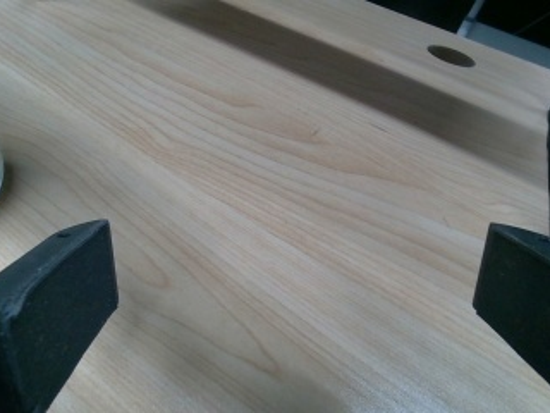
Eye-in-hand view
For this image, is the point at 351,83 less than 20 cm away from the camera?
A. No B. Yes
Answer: A
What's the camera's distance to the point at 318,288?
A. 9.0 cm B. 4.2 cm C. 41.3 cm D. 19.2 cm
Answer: D
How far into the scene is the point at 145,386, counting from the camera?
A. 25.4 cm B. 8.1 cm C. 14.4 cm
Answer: C
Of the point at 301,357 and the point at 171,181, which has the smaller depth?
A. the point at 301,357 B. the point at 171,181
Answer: A
